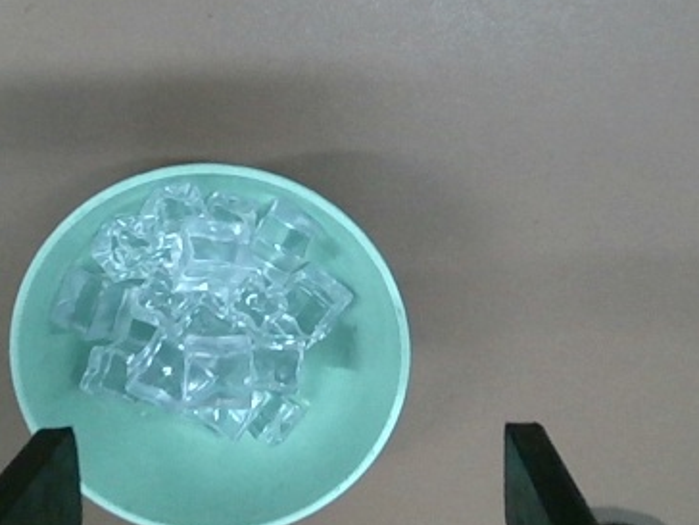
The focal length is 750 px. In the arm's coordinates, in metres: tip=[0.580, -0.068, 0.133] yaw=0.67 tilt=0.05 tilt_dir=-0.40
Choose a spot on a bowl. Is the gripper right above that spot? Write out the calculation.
Bowl: at (158, 470)
Where the gripper would land: (300, 281)
Error right in the picture ≈ -0.054 m
Error up in the picture ≈ -0.070 m
Picture right, in the arm's axes = (cos(yaw), sin(yaw)) = (cos(0.67), sin(0.67)) = (0.784, 0.621)
Picture up, in the arm's axes = (-sin(yaw), cos(yaw)) = (-0.621, 0.784)
Move = error right · picture right + error up · picture up = -0.054 · (0.784, 0.621) + (-0.070) · (-0.621, 0.784) = (0.001, -0.088) m
New position = tip + move = (0.580, -0.068) + (0.001, -0.088) = (0.581, -0.156) m
Distance to move = √(0.001² + (-0.088)²) = 0.088 m
Lined up (within 0.02 m)? 0.088 ≥ 0.02, so no
